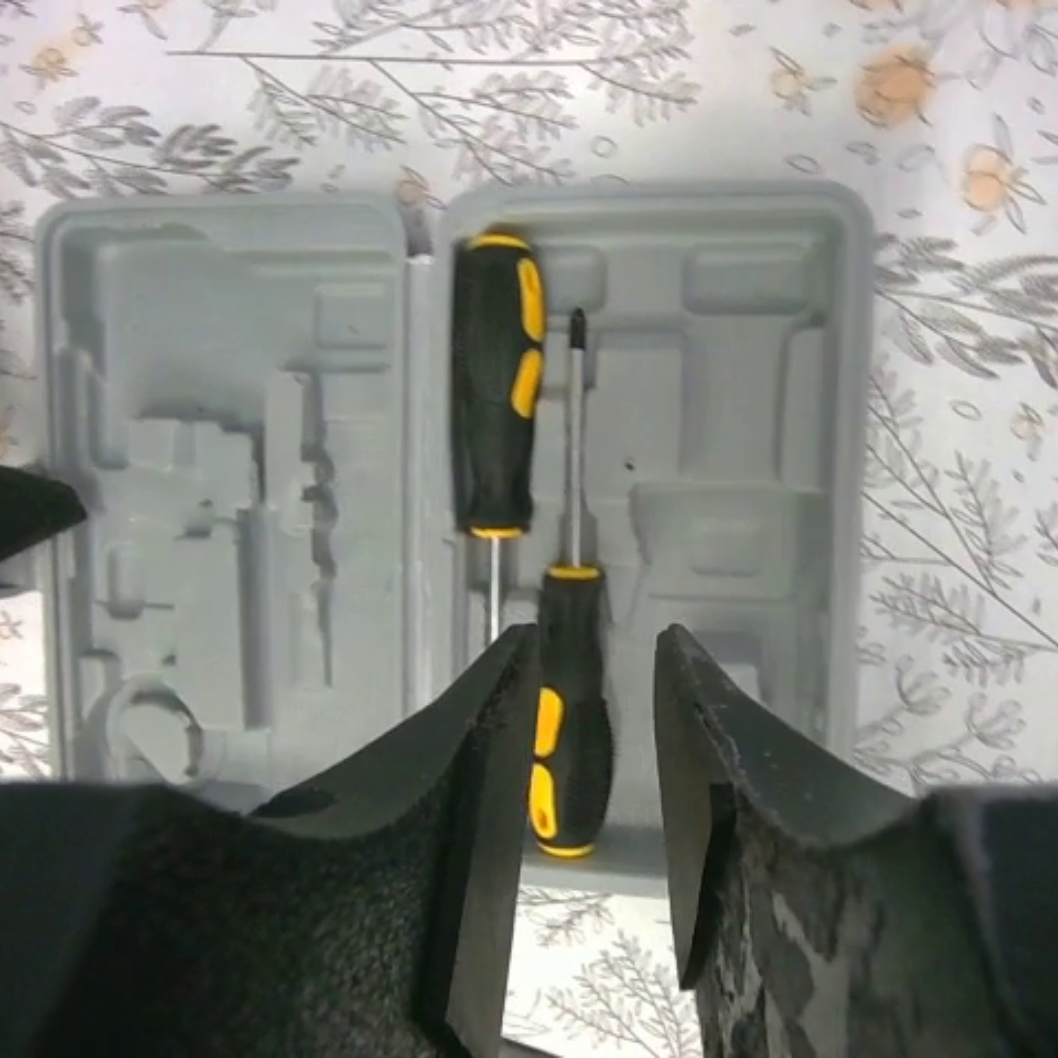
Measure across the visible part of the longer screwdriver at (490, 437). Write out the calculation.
Real size ~ 2.2 cm
Edges: (455, 437), (532, 437)
Size in the image = 532 - 455 = 77 px
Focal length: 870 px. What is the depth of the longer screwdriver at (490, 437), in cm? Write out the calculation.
Distance = focal length * real size / size in the image = 870 * 2.2 / 77 = 24.9 cm
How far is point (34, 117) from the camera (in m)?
0.28
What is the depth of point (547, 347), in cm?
24.6
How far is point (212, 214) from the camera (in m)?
0.26
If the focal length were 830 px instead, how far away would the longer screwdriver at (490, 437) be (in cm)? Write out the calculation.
Distance = focal length * real size / size in the image = 830 * 2.2 / 77 = 23.7 cm
